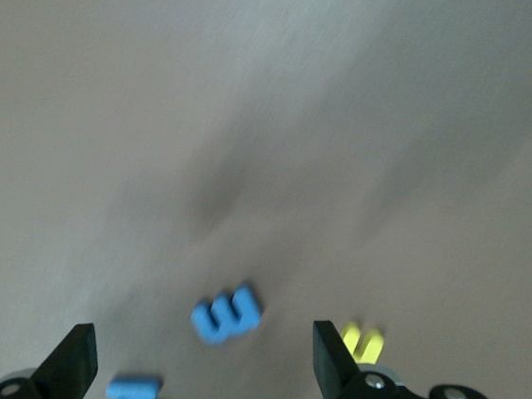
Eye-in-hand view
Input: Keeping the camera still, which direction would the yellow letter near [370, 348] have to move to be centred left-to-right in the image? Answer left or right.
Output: left
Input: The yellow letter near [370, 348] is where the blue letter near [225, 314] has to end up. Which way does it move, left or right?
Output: right
